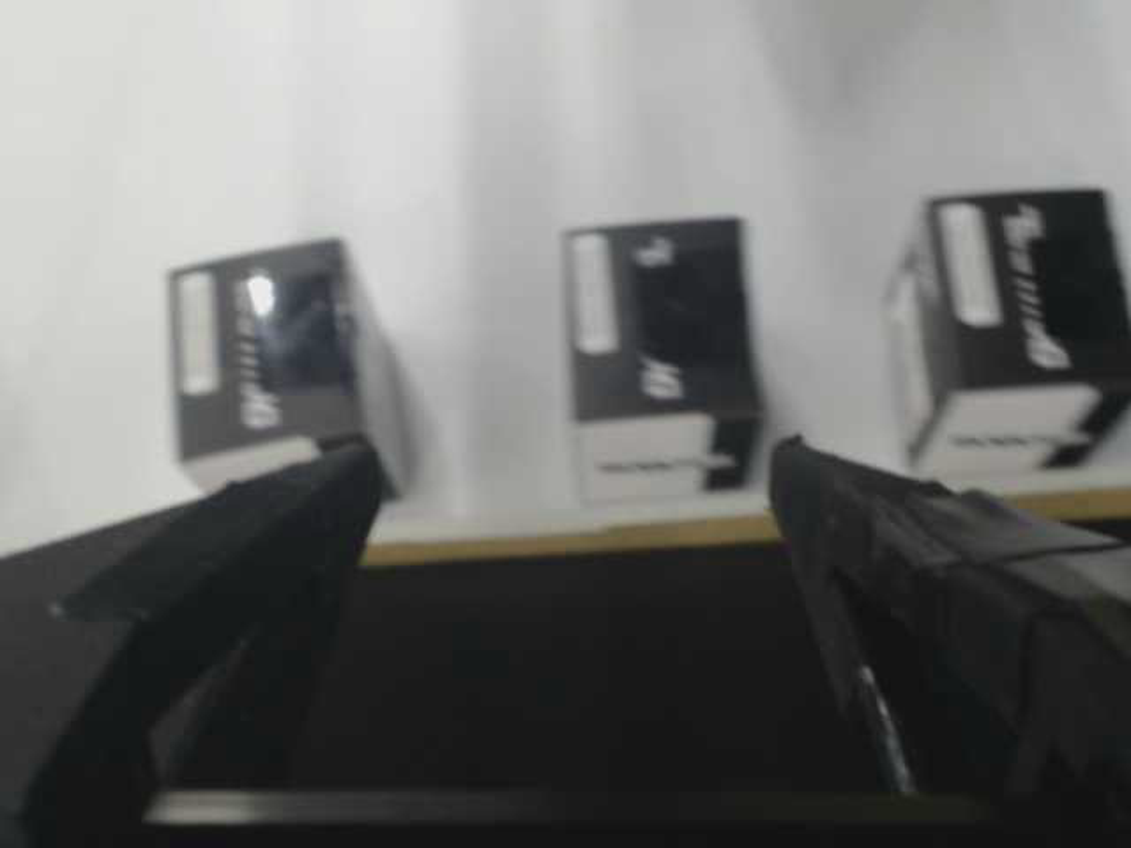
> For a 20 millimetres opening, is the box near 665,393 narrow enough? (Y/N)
N.
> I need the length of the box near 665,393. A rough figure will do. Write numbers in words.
Seventy-seven millimetres.
